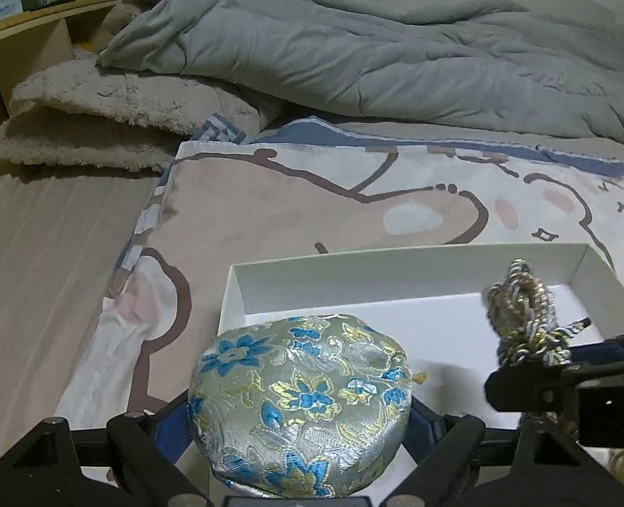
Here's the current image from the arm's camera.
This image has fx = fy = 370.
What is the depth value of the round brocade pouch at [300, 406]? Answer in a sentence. From the look of it, the round brocade pouch at [300, 406] is 10.5 cm from the camera.
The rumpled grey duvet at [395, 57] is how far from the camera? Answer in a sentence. Relative to the camera, the rumpled grey duvet at [395, 57] sits at a depth of 57.7 cm.
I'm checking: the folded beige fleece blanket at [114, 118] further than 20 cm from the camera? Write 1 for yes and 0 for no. 1
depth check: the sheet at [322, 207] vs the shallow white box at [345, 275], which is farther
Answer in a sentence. Of the sheet at [322, 207] and the shallow white box at [345, 275], the more distant from the viewpoint is the sheet.
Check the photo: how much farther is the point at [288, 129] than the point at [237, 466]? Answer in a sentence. From the camera, the point at [288, 129] is more distant than the point at [237, 466] by 37.5 cm.
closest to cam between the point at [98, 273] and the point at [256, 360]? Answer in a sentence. For the point at [98, 273] versus the point at [256, 360], closer to the camera is the point at [256, 360].
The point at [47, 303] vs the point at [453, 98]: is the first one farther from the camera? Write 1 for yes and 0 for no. 0
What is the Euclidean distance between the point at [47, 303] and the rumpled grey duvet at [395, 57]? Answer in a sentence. The distance from the point at [47, 303] to the rumpled grey duvet at [395, 57] is 62.9 cm.
